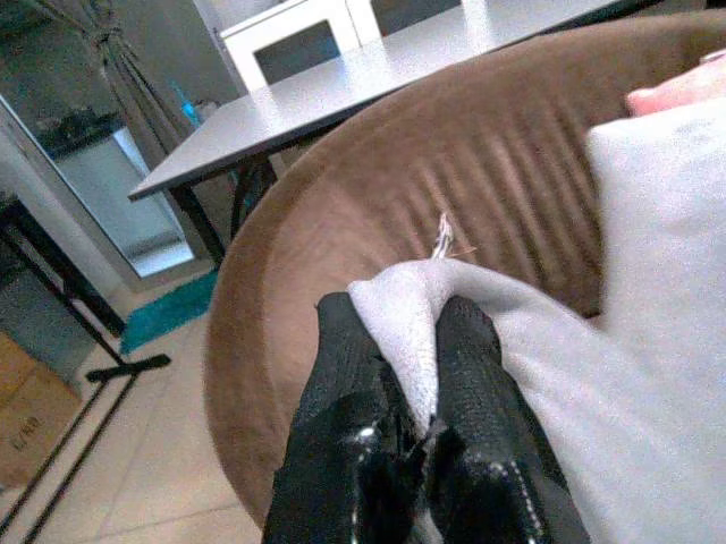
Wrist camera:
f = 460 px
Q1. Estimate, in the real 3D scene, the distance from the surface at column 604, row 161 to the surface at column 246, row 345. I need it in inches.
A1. That's roughly 15 inches.

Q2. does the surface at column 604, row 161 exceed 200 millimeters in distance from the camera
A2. Yes

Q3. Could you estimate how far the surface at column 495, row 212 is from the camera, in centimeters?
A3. Roughly 58 centimeters from the viewpoint.

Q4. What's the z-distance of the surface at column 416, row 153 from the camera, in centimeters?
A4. Looks like 59 centimeters.

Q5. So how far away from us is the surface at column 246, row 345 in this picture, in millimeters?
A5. I'd estimate 455 millimeters.

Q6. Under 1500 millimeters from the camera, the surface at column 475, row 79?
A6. Yes

